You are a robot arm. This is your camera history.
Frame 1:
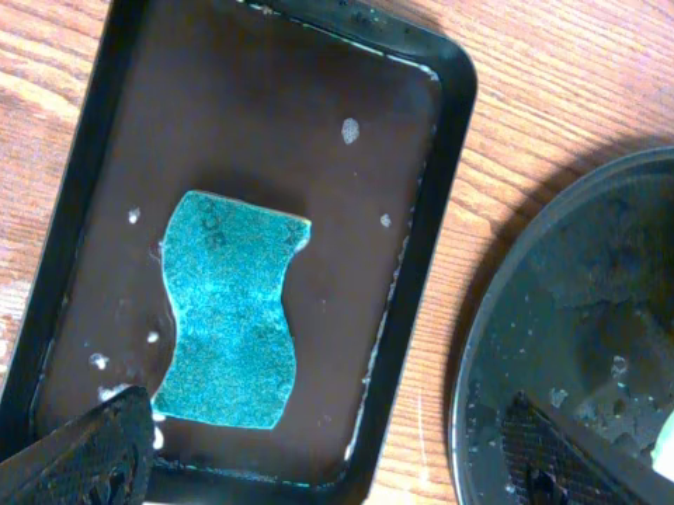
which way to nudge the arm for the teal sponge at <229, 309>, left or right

Left.

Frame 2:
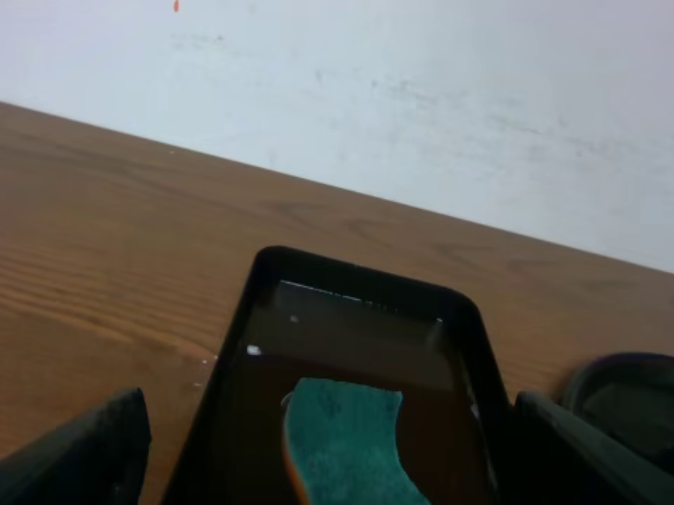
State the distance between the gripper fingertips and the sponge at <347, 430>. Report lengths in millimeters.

174 mm.

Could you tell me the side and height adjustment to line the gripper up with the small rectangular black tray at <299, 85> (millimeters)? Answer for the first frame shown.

16 mm to the left, then 44 mm up.

